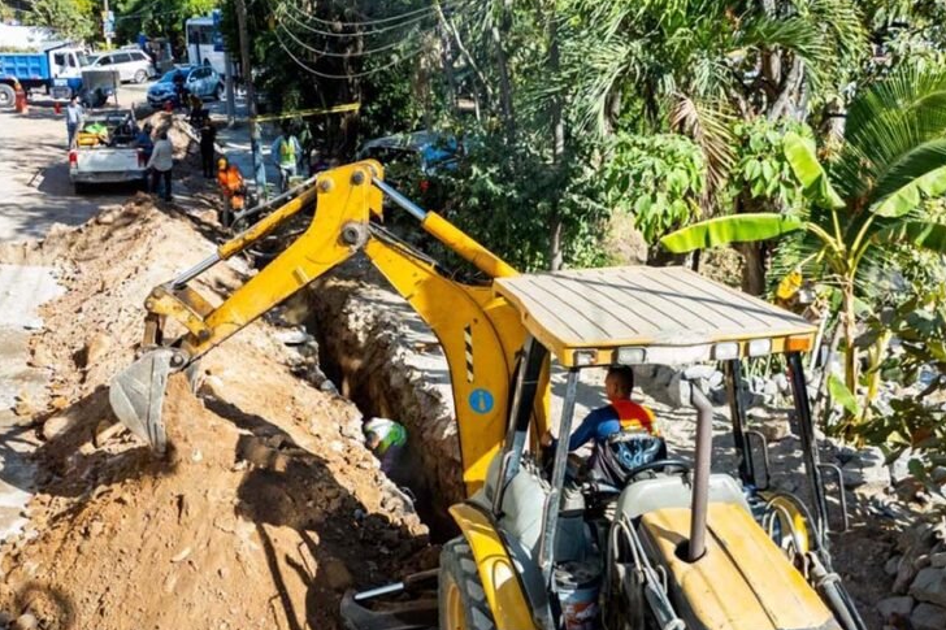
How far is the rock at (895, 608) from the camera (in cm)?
689.1
